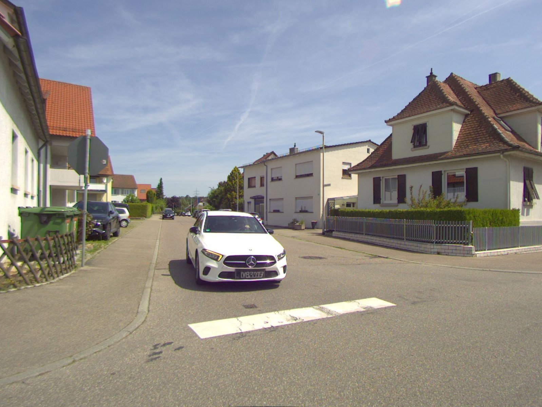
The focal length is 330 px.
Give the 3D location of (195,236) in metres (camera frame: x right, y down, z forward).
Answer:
(-1.53, 0.65, 6.79)

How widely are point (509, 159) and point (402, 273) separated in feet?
38.7

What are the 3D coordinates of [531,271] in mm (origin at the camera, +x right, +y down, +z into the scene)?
(6999, 1758, 9015)

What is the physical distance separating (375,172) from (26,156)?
18.4 m

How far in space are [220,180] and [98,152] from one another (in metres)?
54.7

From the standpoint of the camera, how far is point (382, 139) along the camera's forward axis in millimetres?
22533

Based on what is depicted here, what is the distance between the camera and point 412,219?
545 inches

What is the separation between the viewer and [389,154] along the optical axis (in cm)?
2104

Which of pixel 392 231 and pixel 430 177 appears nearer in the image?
pixel 392 231

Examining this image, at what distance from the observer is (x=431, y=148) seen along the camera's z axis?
1883 centimetres

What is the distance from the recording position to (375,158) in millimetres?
21866

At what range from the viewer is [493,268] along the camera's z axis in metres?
9.31

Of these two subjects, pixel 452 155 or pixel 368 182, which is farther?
pixel 368 182

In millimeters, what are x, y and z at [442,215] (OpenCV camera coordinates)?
(6672, 442, 13021)

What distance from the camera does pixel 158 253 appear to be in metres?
10.9

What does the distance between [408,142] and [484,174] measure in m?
4.68

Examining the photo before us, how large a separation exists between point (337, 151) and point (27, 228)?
948 inches

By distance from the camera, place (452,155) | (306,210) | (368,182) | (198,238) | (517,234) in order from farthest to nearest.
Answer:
1. (306,210)
2. (368,182)
3. (452,155)
4. (517,234)
5. (198,238)

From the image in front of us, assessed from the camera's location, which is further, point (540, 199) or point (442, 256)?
point (540, 199)

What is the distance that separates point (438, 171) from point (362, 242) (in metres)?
6.69

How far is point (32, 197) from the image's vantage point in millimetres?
14317

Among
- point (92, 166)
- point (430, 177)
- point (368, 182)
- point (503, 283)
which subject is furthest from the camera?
point (368, 182)

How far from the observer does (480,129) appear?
56.6 ft
